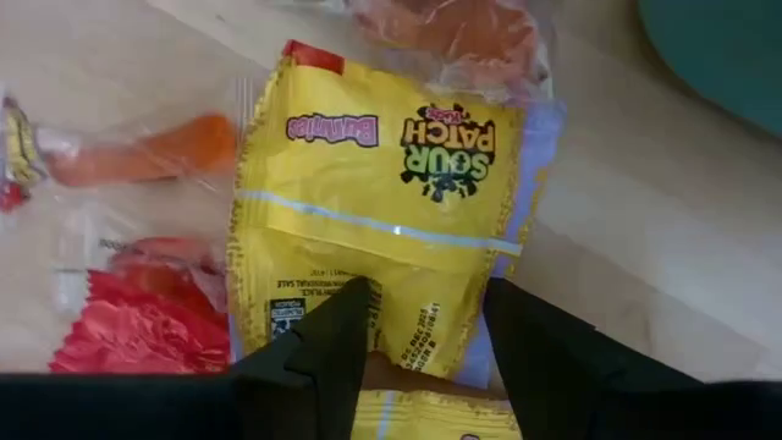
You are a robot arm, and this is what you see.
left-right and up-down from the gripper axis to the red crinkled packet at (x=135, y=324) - Left 2.9 in, down 0.0 in.
